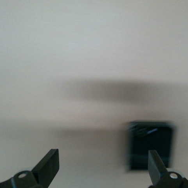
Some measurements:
Should you shift left or right to be lined up with the small black phone at column 150, row 145?
right
Estimate how much forward motion is left before the fingertips draw even with the small black phone at column 150, row 145. Report lengths in millimeters.
66 mm
